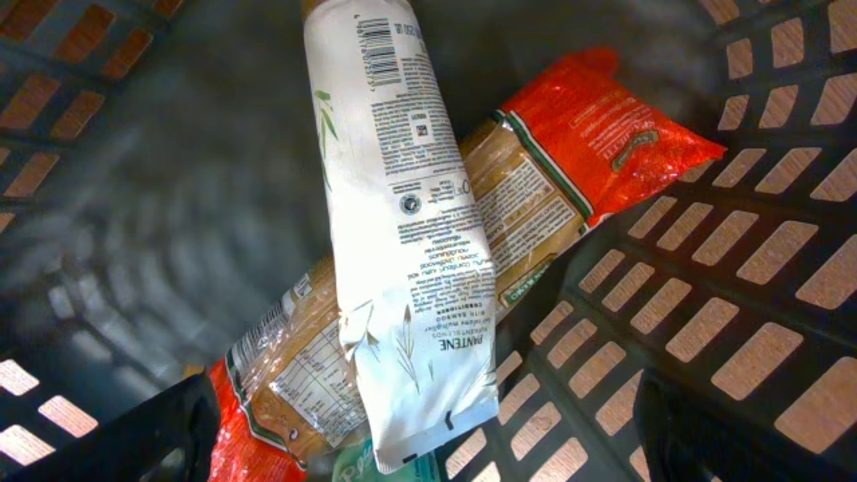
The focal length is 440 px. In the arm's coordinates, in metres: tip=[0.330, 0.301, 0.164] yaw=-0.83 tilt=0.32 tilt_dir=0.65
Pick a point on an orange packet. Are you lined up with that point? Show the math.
Orange packet: at (589, 122)
Going straight down, the gripper lands at: (420, 299)
Gap right in the image ≈ 0.070 m
Gap up in the image ≈ 0.073 m
Image right, in the arm's axes = (cos(yaw), sin(yaw)) = (cos(-0.83), sin(-0.83)) = (0.675, -0.738)
Image up, in the arm's axes = (-sin(yaw), cos(yaw)) = (0.738, 0.675)
Move = gap right × image right + gap up × image up = 0.070 × (0.675, -0.738) + 0.073 × (0.738, 0.675) = (0.101, -0.002) m
Target = tip + move = (0.330, 0.301) + (0.101, -0.002) = (0.431, 0.299) m
Length of the move = √(0.101² + (-0.002)²) = 0.101 m
Lined up (within 0.02 m)? 0.101 ≥ 0.02, so no
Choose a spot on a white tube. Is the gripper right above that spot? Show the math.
White tube: at (403, 241)
Going straight down, the gripper lands at: (420, 299)
Gap right in the image ≈ -0.007 m
Gap up in the image ≈ 0.023 m
Image right, in the arm's axes = (cos(yaw), sin(yaw)) = (cos(-0.83), sin(-0.83)) = (0.675, -0.738)
Image up, in the arm's axes = (-sin(yaw), cos(yaw)) = (0.738, 0.675)
Move = gap right × image right + gap up × image up = -0.007 × (0.675, -0.738) + 0.023 × (0.738, 0.675) = (0.012, 0.021) m
Target = tip + move = (0.330, 0.301) + (0.012, 0.021) = (0.342, 0.322) m
Length of the move = √(0.012² + 0.021²) = 0.024 m
Lined up (within 0.02 m)? 0.024 ≥ 0.02, so no
